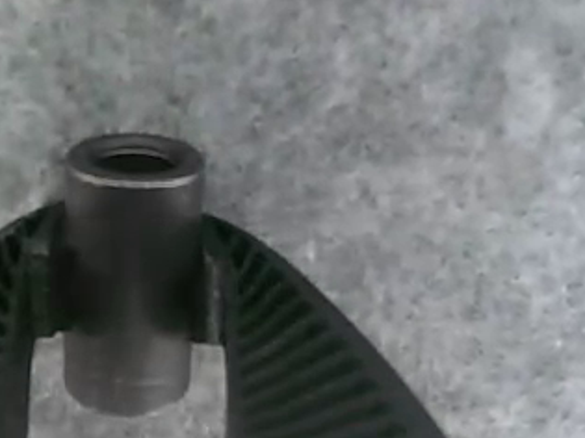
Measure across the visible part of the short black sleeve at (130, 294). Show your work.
Physical size ≈ 3.8 cm
Edge pixels: (130, 134), (130, 414)
Size in pixels = 414 − 134 = 280 px
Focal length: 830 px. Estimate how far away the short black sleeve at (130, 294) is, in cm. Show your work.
Distance from the camera = focal length × physical size / size in pixels = 830 × 3.8 / 280 = 11.3 cm
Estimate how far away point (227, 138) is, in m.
0.123
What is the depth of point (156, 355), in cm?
11.2
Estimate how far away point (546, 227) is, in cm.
13.0
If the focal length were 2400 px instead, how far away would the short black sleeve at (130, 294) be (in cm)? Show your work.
Distance from the camera = focal length × physical size / size in pixels = 2400 × 3.8 / 280 = 32.6 cm
